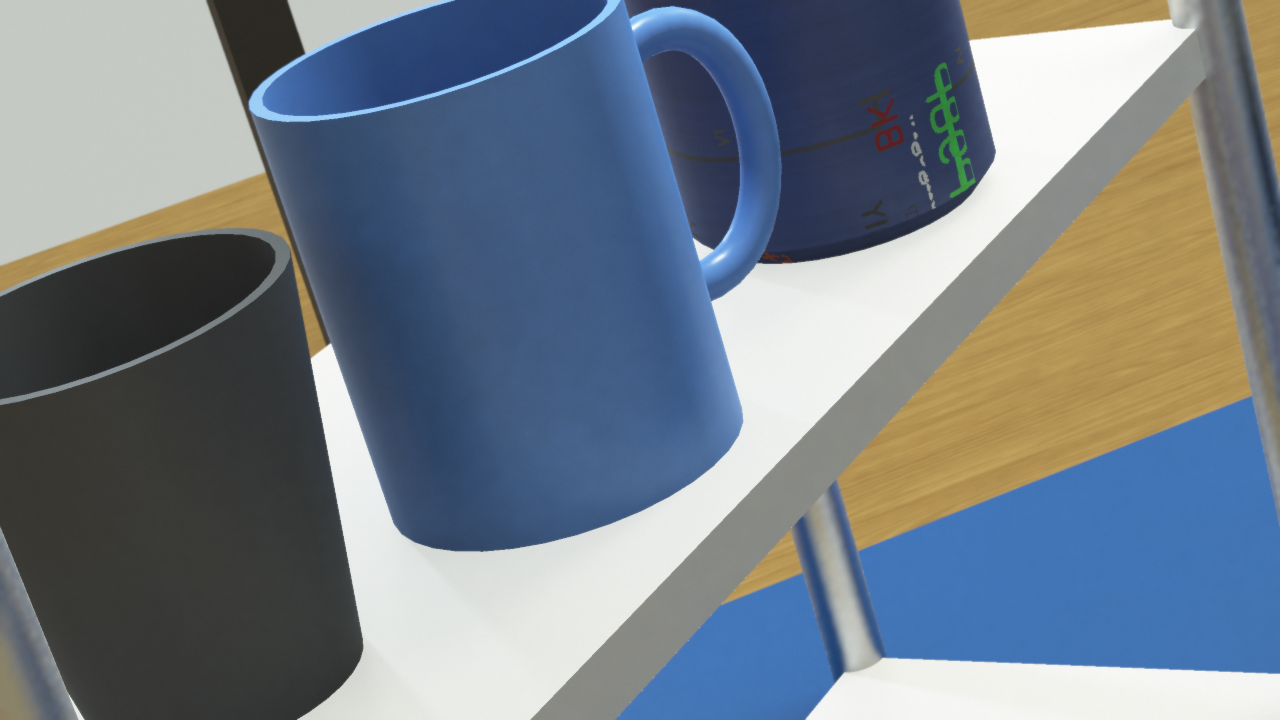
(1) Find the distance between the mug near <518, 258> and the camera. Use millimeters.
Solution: 558
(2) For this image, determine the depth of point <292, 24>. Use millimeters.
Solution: 3839
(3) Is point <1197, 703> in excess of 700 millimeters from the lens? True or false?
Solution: true
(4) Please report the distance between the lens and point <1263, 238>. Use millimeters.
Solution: 807
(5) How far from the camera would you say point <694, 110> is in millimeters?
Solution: 685
